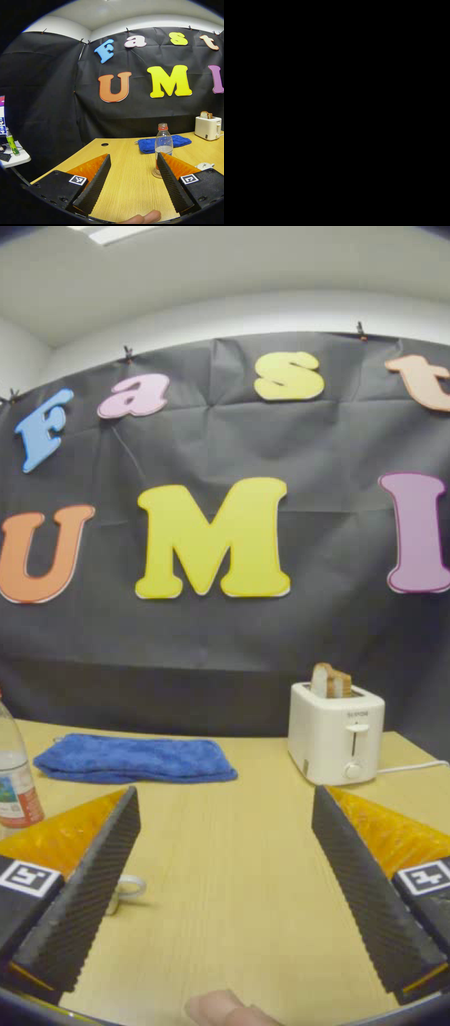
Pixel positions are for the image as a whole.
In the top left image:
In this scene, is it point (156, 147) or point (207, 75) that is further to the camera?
point (207, 75)

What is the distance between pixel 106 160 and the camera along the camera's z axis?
0.123 metres

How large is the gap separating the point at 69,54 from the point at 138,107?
89.1cm

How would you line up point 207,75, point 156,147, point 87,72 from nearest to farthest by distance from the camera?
point 156,147, point 207,75, point 87,72

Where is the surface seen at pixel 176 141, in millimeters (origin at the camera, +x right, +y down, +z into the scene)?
(370, 198, 470)

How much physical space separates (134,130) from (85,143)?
1.547 feet

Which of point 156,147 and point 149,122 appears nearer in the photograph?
point 156,147

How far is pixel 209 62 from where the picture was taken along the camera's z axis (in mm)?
440

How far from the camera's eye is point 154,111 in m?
0.656

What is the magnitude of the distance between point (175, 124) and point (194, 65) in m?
0.593

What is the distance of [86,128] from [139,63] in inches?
30.42

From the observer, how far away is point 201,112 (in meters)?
0.492

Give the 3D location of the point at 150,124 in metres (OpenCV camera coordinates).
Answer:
(0.276, 0.108, 0.677)

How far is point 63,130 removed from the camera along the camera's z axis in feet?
2.426

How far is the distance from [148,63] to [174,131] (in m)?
0.651

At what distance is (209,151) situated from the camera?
0.890ft

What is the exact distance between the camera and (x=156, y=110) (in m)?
0.651

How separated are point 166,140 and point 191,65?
76.4 centimetres

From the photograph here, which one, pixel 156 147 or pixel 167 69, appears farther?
pixel 167 69

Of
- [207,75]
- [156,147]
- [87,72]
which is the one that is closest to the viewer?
[156,147]

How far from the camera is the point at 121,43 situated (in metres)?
0.782

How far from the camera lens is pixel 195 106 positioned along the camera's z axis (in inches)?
21.20

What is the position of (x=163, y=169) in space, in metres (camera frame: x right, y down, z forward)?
(0.060, 0.083, 0.092)
